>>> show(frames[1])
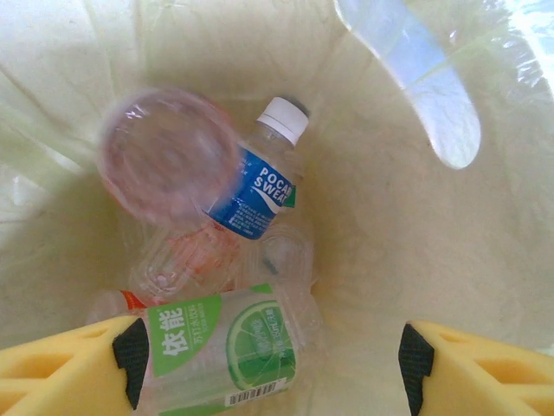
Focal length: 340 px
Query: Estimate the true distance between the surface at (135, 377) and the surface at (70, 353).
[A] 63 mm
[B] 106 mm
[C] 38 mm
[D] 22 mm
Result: [D]
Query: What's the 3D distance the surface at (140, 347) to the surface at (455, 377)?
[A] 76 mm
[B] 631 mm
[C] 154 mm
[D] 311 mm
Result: [A]
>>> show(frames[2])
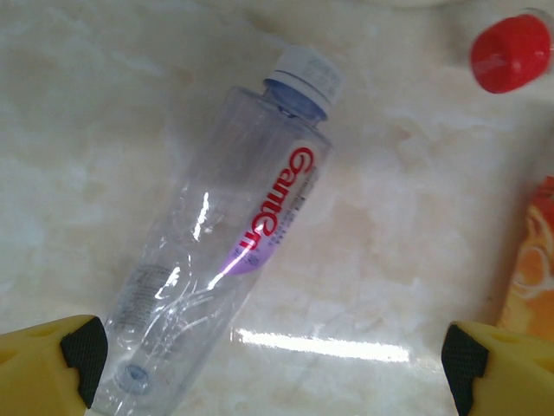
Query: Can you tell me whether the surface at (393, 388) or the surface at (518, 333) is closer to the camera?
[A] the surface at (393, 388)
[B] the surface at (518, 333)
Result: [B]
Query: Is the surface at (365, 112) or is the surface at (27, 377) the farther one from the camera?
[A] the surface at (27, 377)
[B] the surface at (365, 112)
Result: [B]
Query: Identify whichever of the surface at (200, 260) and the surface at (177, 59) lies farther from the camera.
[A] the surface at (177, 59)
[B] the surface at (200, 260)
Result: [A]
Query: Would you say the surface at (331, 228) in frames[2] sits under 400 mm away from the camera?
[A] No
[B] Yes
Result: [B]
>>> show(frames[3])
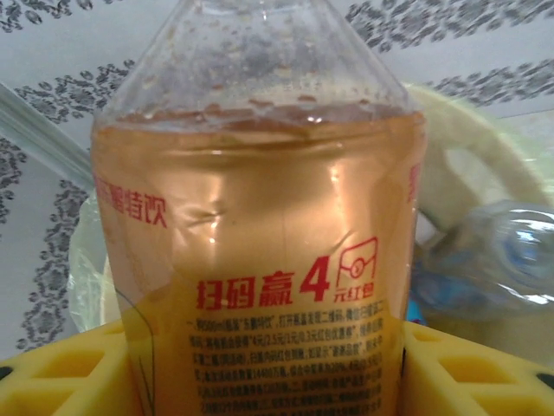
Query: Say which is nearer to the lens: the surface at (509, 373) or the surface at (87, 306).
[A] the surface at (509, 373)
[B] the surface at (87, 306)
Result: [A]
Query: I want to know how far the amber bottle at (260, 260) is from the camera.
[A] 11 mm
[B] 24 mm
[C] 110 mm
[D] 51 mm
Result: [D]
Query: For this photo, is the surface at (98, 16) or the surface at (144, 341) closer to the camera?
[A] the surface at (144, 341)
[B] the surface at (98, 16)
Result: [A]
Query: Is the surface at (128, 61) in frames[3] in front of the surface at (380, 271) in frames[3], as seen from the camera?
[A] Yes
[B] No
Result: [B]
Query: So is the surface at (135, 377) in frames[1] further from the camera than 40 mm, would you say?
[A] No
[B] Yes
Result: [B]
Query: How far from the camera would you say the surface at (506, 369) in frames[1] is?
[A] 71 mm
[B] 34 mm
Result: [A]
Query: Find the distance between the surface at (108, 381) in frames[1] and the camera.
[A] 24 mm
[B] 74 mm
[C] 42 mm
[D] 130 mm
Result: [B]
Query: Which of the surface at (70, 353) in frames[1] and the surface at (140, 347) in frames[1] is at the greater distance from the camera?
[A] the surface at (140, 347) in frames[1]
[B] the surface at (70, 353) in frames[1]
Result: [A]
